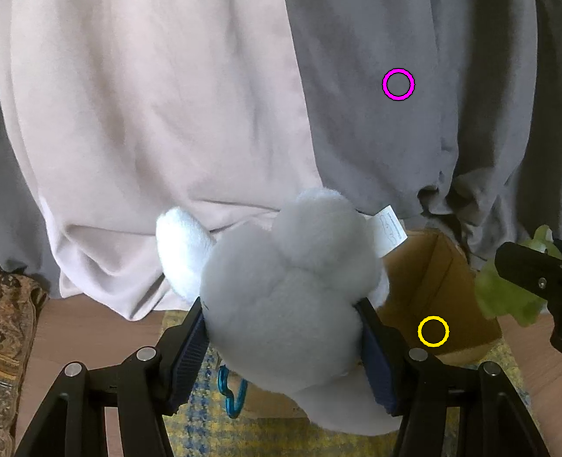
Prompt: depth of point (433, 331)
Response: 278 mm

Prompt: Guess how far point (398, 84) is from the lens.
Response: 262 mm

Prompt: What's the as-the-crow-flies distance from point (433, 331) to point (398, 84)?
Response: 301 mm

